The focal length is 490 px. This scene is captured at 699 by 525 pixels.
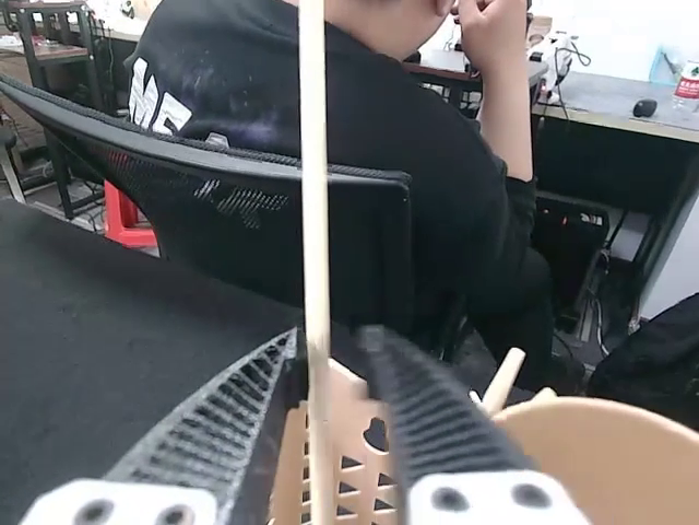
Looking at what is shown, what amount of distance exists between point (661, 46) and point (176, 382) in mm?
2065

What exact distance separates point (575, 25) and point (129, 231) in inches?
71.20

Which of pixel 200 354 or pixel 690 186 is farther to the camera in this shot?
pixel 690 186

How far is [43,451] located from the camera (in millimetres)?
300

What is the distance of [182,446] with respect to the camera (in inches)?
3.44

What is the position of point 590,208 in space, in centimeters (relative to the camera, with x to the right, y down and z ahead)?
(88.1, -16.9, 177.4)

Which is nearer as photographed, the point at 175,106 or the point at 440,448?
the point at 440,448

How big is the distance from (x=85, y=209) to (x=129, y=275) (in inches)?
75.03

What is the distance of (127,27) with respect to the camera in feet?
6.917

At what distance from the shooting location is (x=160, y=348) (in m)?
0.377

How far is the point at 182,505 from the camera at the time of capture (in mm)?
71

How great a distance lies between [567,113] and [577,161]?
0.352 meters

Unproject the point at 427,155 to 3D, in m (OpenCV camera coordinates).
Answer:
(0.076, -0.090, 0.444)

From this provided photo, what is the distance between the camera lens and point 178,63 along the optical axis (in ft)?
1.598

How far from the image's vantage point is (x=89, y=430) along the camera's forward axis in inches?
12.36

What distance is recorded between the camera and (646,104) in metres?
1.416

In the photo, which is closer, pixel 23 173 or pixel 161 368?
pixel 161 368

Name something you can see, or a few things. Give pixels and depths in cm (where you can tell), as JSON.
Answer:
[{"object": "basket", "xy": [350, 481]}, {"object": "held chopstick", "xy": [315, 163], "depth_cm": 13.5}]
